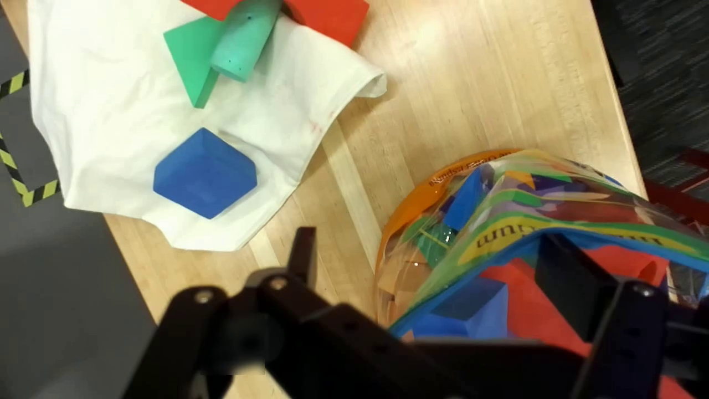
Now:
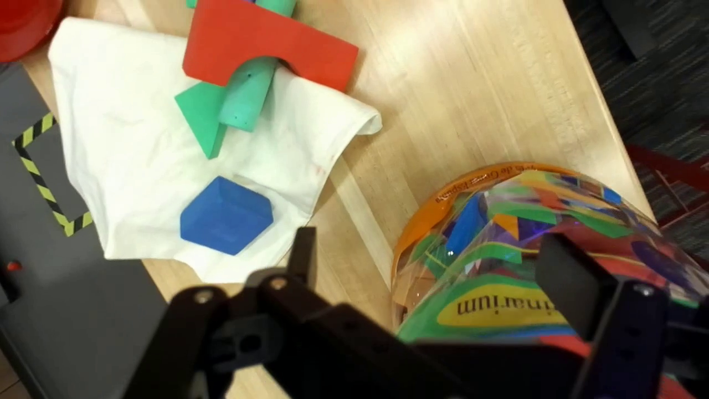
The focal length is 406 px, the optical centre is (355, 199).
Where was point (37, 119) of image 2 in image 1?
[7, 79]
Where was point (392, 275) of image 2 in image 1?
[379, 257]
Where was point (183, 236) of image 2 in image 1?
[155, 192]
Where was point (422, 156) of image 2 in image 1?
[423, 131]
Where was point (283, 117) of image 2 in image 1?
[280, 69]
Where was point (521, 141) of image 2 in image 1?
[527, 123]
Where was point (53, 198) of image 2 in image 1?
[14, 164]
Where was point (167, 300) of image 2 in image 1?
[131, 268]
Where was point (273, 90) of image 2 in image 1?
[273, 40]
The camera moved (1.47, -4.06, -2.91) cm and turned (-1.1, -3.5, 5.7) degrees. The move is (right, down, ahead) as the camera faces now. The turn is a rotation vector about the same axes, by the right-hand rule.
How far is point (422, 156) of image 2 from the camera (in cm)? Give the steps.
In image 1: (423, 131)
Lens distortion: small
Without the rotation = (423, 131) rotated by (1.1, 3.5, -5.7) degrees = (441, 114)
Shift in y = 114 − 156 = -42 px
Pixels from centre = 114 − 199 = -85 px
Depth = (focal length × move down − pixels from centre × move ahead) ÷ shift = (406 × (-4.06) − (-85) × (-2.91)) ÷ (-42) = (-1648.36 − 247.35) ÷ (-42) = -1895.71 ÷ (-42) = 45.1 cm
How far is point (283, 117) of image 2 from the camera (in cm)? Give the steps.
In image 1: (280, 69)
Lens distortion: small
Without the rotation = (280, 69) rotated by (1.1, 3.5, -5.7) degrees = (292, 69)
Shift in y = 69 − 117 = -48 px
Pixels from centre = 69 − 199 = -130 px
Depth = (focal length × move down − pixels from centre × move ahead) ÷ shift = (406 × (-4.06) − (-130) × (-2.91)) ÷ (-48) = (-1648.36 − 378.3) ÷ (-48) = -2026.66 ÷ (-48) = 42.2 cm
